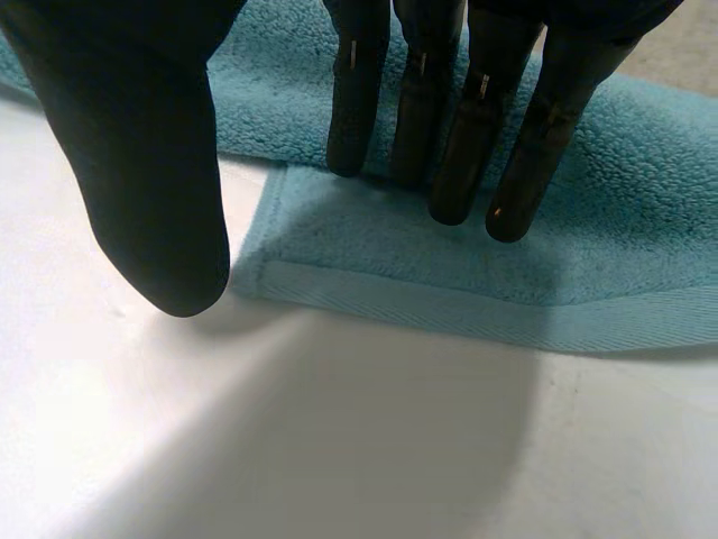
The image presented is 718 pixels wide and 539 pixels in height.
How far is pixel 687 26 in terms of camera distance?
0.490 m

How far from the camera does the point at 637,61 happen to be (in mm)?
527

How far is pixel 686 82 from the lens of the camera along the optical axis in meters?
0.514
